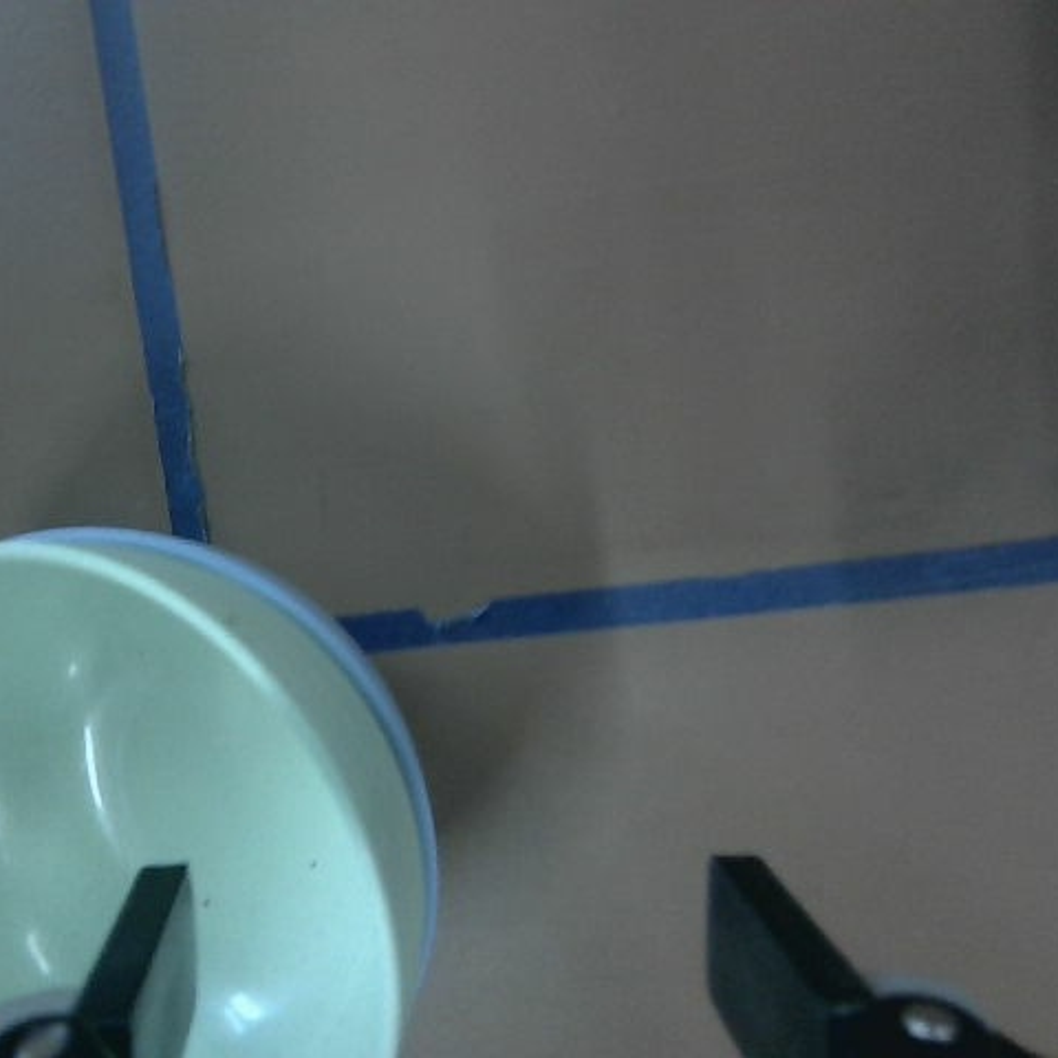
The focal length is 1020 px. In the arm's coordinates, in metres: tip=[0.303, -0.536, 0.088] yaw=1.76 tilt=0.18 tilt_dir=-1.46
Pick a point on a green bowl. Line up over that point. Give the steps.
Green bowl: pixel (65, 710)
Spot straight below the gripper: (488, 740)
Gap right in the picture ≈ -0.103 m
Gap up in the picture ≈ 0.008 m
Picture right, in the arm's axes = (cos(yaw), sin(yaw)) = (cos(1.76), sin(1.76)) = (-0.188, 0.982)
Picture up, in the arm's axes = (-sin(yaw), cos(yaw)) = (-0.982, -0.188)
Move = gap right × picture right + gap up × picture up = -0.103 × (-0.188, 0.982) + 0.008 × (-0.982, -0.188) = (0.012, -0.103) m
Target = tip + move = (0.303, -0.536) + (0.012, -0.103) = (0.315, -0.639) m
Length of the move = √(0.012² + (-0.103)²) = 0.104 m
Lined up before the move (within 0.02 m)? 0.104 ≥ 0.02, so no
